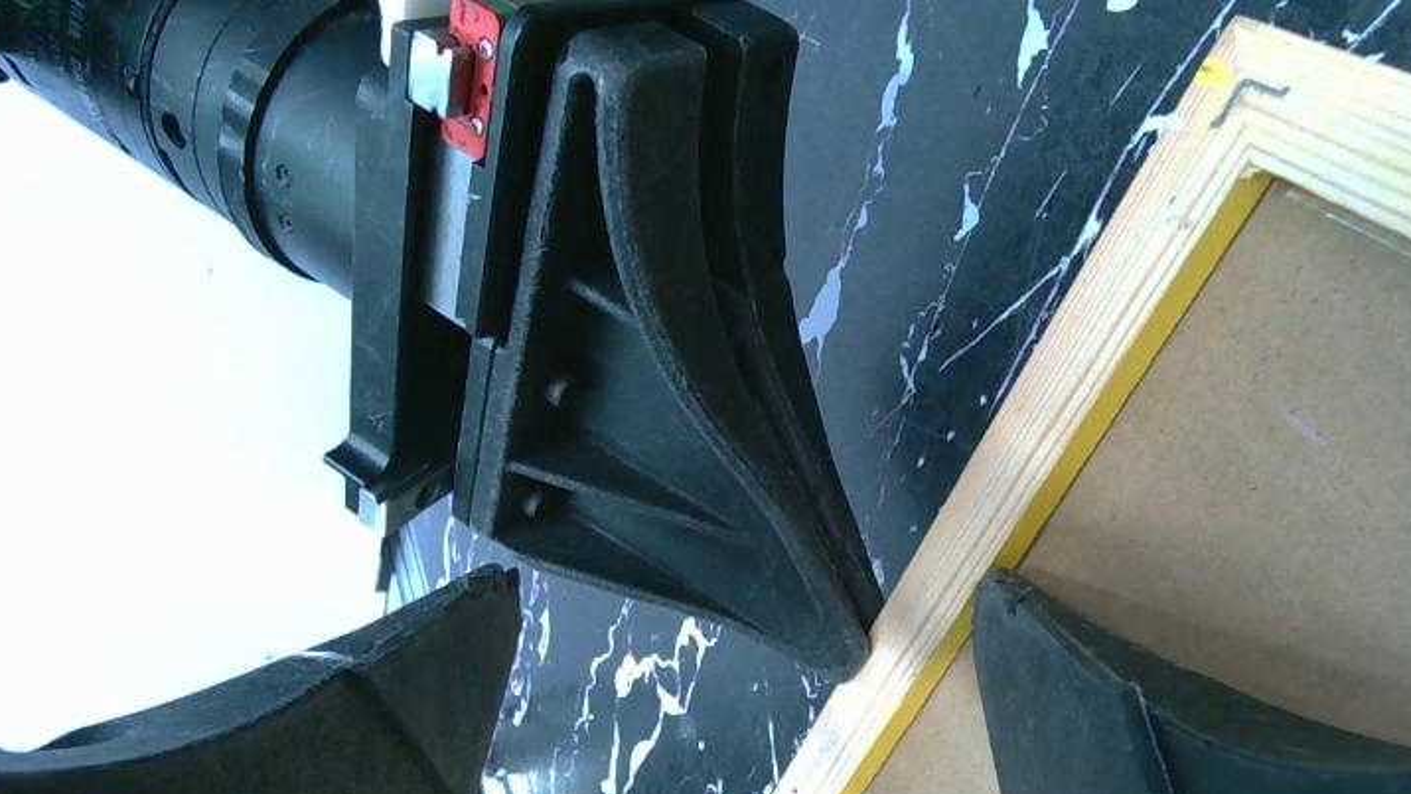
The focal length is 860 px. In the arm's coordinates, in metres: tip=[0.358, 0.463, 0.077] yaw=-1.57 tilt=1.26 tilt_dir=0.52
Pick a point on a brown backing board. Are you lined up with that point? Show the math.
Brown backing board: pixel (1336, 518)
Going straight down, the gripper lands at: (818, 582)
Offset right in the image ≈ 0.077 m
Offset up in the image ≈ 0.008 m
Image right, in the arm's axes = (cos(yaw), sin(yaw)) = (cos(-1.57), sin(-1.57)) = (0.001, -1.000)
Image up, in the arm's axes = (-sin(yaw), cos(yaw)) = (1.000, 0.001)
Move = offset right * image right + offset up * image up = 0.077 * (0.001, -1.000) + 0.008 * (1.000, 0.001) = (0.008, -0.077) m
New position = tip + move = (0.358, 0.463) + (0.008, -0.077) = (0.366, 0.386) m
Distance to move = sqrt(0.008^2 + (-0.077)^2) = 0.077 m
Lined up (within 0.02 m)? 0.077 >= 0.02, so no
